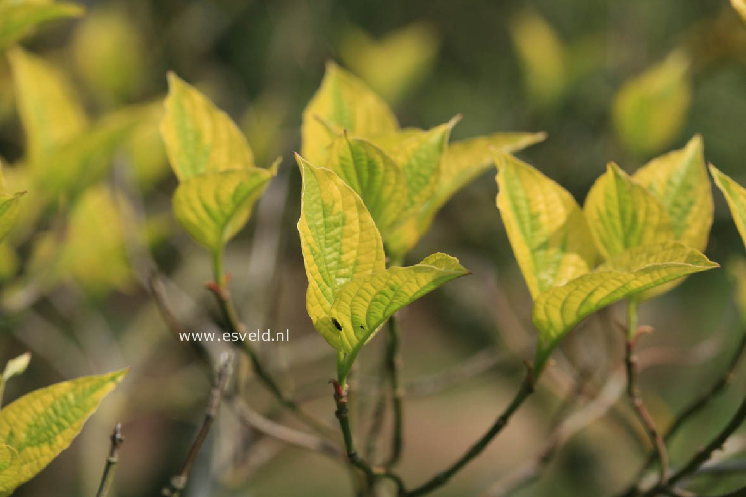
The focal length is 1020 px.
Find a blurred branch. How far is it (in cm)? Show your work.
Location: (636, 391)
Edge pixels: (627, 301), (663, 484)
Span in the image = sqrt((663 - 627)^2 + (484 - 301)^2) = 187 px
True span ≈ 5.3 cm
Depth = focal length * true span / span in the image = 1020 * 5.3 / 187 = 28.9 cm
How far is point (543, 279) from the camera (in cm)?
27.3
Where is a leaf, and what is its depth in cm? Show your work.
Location: (333, 243)
Edge pixels: (329, 170), (338, 349)
Span in the image = sqrt((338 - 329)^2 + (349 - 170)^2) = 179 px
True span ≈ 4.3 cm
Depth = focal length * true span / span in the image = 1020 * 4.3 / 179 = 24.5 cm
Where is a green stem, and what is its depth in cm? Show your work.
Location: (395, 389)
Edge pixels: (394, 316), (397, 460)
Span in the image = sqrt((397 - 394)^2 + (460 - 316)^2) = 144 px
True span ≈ 4.2 cm
Depth = focal length * true span / span in the image = 1020 * 4.2 / 144 = 29.8 cm
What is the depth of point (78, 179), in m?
0.365
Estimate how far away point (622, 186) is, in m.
0.277
